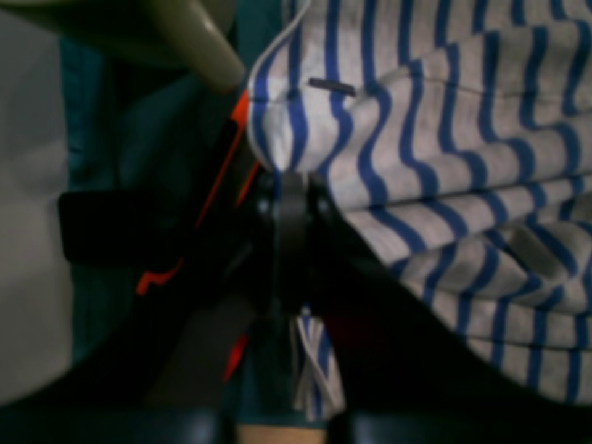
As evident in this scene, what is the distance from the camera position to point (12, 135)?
0.204 meters

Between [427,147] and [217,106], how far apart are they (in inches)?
4.53

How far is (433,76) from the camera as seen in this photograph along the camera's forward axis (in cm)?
16.9

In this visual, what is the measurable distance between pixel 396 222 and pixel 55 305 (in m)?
0.217

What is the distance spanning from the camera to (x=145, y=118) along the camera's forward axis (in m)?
0.192

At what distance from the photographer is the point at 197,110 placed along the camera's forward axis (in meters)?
0.189

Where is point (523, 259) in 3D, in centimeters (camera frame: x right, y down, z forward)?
(11.8, 1.9, 17.5)

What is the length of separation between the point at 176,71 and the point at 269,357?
0.175 m

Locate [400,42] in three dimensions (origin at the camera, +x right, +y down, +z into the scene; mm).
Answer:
(54, -92, 173)

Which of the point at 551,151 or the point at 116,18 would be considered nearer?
the point at 116,18

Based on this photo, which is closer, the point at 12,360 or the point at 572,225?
the point at 572,225

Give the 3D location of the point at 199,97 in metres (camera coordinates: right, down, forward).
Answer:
(-0.054, -0.070, 0.188)

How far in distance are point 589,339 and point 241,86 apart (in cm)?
22.9

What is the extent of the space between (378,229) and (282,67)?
96 millimetres

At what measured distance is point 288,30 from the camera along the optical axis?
0.171 m

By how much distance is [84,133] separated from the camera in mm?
196

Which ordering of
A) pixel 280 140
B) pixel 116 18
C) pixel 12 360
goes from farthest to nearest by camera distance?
pixel 12 360
pixel 280 140
pixel 116 18

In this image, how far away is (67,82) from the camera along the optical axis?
195 millimetres

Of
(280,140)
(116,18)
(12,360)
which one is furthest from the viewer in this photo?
(12,360)

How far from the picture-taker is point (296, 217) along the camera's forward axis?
0.335ft

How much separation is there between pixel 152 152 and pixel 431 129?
15.5cm

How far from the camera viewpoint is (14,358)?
0.716 feet

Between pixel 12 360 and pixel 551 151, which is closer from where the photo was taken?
pixel 551 151
